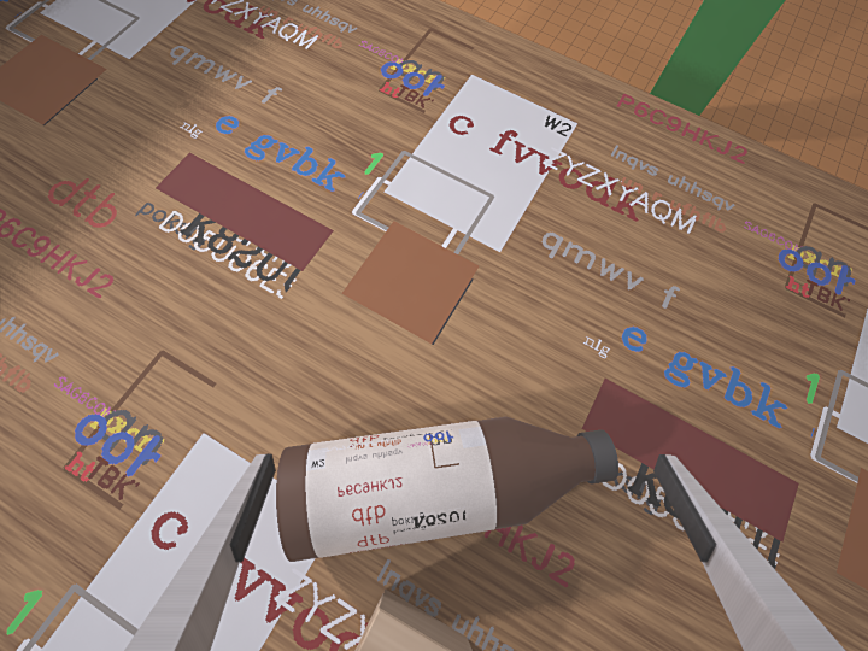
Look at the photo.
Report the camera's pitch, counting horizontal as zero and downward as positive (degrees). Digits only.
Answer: 70
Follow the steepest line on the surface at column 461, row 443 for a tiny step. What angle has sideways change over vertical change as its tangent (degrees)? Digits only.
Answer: 57
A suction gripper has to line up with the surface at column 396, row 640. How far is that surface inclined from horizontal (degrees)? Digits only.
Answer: 0
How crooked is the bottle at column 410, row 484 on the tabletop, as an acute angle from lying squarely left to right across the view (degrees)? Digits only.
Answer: 8
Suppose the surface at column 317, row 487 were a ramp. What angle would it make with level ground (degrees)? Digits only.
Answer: 8
